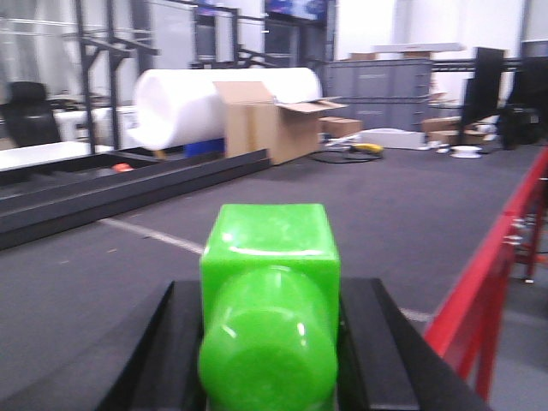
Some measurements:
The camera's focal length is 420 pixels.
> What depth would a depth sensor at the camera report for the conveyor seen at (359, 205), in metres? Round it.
1.2
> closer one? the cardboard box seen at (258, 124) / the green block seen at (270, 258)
green block
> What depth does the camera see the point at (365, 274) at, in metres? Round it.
0.8
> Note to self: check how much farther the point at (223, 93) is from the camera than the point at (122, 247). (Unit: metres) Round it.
0.7
